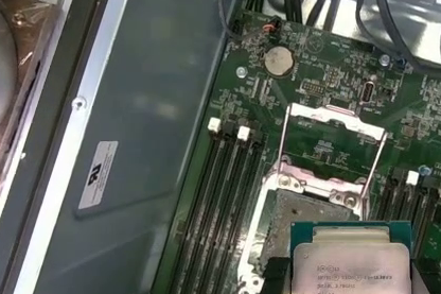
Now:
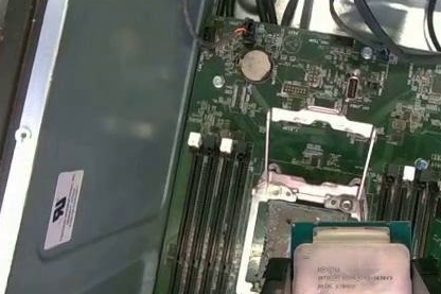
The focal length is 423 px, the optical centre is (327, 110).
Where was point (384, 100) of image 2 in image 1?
[396, 106]
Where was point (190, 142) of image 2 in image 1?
[210, 126]
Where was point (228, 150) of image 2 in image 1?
[245, 138]
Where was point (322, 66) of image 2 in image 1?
[341, 68]
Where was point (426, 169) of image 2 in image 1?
[429, 176]
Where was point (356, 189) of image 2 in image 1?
[361, 187]
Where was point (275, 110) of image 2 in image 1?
[294, 105]
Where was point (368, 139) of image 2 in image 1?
[378, 142]
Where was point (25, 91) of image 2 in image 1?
[85, 65]
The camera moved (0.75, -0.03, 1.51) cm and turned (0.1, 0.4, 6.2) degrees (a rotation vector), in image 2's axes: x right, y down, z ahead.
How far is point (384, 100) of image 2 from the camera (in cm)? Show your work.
Match in image 1: (396, 106)
Lens distortion: small
With the camera's turn undone = (396, 106) rotated by (-0.1, -0.4, -6.2) degrees = (392, 99)
Parallax in x = 392 - 384 = 8 px, too small to triangulate
Estimated depth ≈ 27.8 cm
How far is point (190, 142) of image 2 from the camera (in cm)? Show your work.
Match in image 1: (210, 126)
Lens distortion: small
With the camera's turn undone = (210, 126) rotated by (-0.1, -0.4, -6.2) degrees = (209, 139)
Parallax in x = 209 - 190 = 19 px
Pixels from centre = 209 - 327 = -118 px
Depth = (focal length * move right - pixels from centre * move ahead) / parallax = (423 * 0.75 - (-118) * 1.51) / 19 = (317.25 - (-178.18)) / 19 = 495.43 / 19 = 26.1 cm
